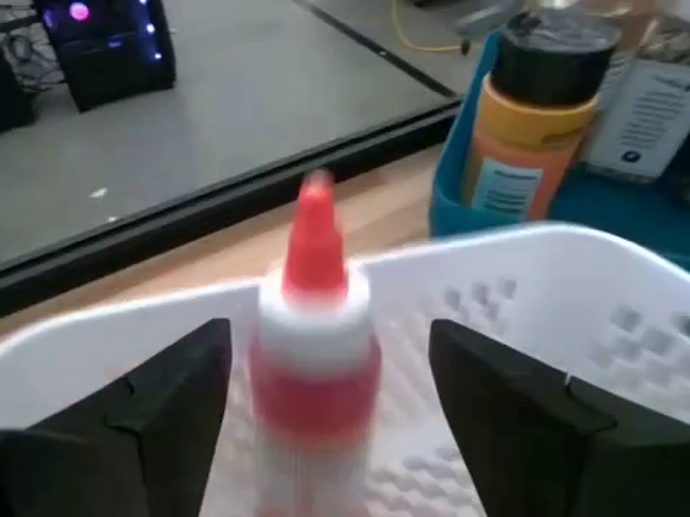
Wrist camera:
How far is the fingertip position from the orange bottle in millimetres? 148 mm
Does the basket @ (x=554, y=286) lie left or right of the jaws? Right
If the hand keeps moving straight where it points, how far until the fingertips are level with the basket @ (x=554, y=286) in millimetres? 54 mm
